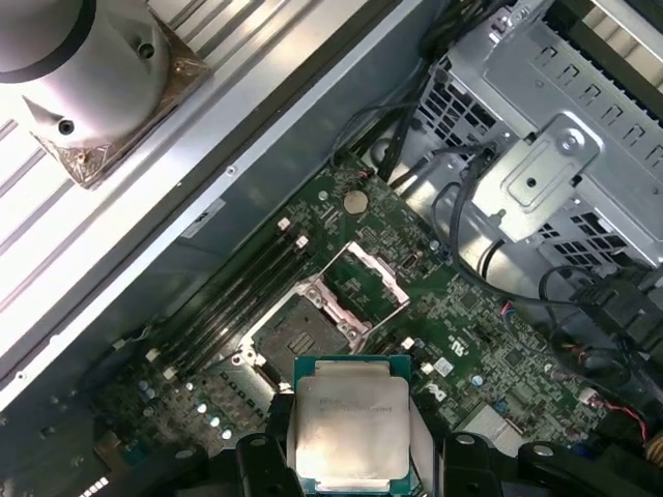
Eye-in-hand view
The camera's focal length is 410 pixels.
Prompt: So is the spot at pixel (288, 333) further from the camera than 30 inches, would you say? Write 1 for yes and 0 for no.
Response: 0

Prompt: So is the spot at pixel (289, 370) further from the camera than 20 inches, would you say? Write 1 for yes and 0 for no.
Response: 0

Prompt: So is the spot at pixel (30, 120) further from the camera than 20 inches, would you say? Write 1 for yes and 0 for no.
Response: 0

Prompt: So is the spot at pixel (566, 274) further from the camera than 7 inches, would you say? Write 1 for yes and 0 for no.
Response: 1

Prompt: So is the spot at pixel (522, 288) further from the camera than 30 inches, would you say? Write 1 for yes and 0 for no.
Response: 0

